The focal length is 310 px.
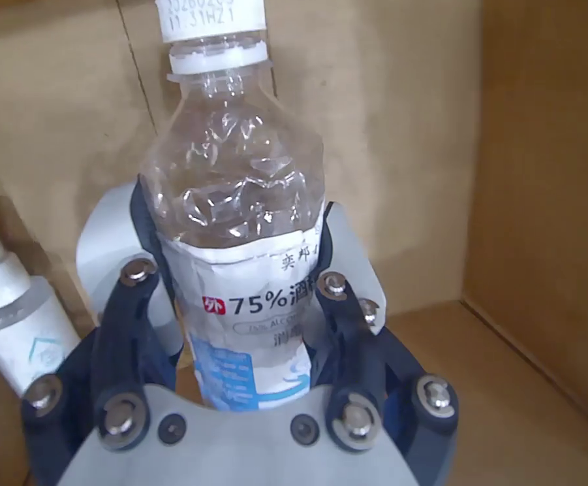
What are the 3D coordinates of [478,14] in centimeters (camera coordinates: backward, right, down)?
(-18.2, 11.1, -13.5)

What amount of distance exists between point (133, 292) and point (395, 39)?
189 mm

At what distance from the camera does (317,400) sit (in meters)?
0.069

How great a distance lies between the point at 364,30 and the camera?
166mm

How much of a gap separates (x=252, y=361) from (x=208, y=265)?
48 millimetres

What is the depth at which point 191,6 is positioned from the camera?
0.072m

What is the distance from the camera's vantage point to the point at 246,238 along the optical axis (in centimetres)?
9.3

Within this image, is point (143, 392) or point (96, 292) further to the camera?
point (96, 292)

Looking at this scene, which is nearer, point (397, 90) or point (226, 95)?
point (226, 95)

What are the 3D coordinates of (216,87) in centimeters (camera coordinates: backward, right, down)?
(-8.4, -2.2, -4.5)

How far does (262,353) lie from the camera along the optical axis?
12.1 cm

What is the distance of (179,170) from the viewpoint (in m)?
0.088

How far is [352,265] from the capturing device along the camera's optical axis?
105 millimetres

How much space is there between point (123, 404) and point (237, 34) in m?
0.095

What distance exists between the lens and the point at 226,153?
0.087 m

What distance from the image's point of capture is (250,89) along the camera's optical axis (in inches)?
3.44

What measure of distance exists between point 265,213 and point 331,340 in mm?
39

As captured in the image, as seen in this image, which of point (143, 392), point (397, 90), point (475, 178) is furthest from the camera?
point (475, 178)

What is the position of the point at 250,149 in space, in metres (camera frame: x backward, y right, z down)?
(-0.088, -0.012, -0.027)

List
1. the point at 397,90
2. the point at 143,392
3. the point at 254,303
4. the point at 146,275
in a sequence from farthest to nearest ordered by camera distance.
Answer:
1. the point at 397,90
2. the point at 254,303
3. the point at 146,275
4. the point at 143,392

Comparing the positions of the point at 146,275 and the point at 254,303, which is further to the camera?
the point at 254,303
